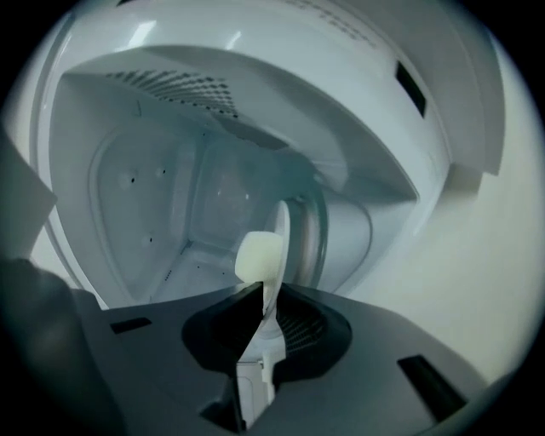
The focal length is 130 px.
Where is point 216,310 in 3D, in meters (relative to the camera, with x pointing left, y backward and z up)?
(0.029, -0.056, -0.049)

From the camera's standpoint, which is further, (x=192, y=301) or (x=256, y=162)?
(x=256, y=162)

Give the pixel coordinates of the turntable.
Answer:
(320, 230)

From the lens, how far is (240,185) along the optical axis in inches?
10.65

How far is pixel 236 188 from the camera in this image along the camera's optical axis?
0.273 m

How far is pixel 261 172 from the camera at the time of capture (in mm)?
260

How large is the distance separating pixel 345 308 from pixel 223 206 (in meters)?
0.284

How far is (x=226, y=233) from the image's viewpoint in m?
0.304

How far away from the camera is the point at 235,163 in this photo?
25.3 cm

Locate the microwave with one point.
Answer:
(153,188)

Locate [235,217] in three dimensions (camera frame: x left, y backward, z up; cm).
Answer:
(8.6, -29.2, 0.1)

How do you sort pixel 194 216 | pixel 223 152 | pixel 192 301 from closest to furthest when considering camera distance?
pixel 192 301 → pixel 223 152 → pixel 194 216

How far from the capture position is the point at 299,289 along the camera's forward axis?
0.086 meters

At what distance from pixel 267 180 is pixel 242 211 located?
90mm

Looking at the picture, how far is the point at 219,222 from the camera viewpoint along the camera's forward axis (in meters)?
0.295

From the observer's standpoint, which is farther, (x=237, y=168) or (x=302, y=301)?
(x=237, y=168)

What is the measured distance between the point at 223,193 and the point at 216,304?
249mm

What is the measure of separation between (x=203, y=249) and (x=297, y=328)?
30.1 centimetres

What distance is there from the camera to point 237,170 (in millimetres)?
258
